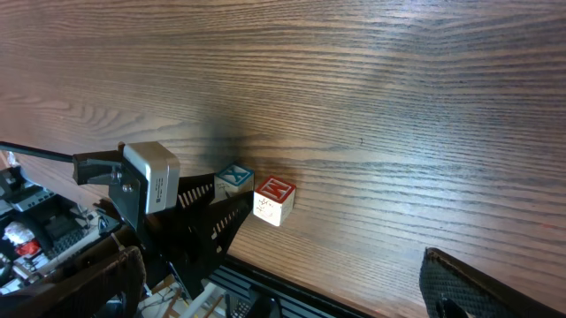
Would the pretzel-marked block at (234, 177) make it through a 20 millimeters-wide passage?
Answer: no
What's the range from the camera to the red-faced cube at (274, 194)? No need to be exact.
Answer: 264 millimeters
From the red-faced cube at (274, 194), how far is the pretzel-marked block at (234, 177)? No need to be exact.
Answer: 50 millimeters
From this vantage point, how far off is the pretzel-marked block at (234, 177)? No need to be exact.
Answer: 290 millimeters
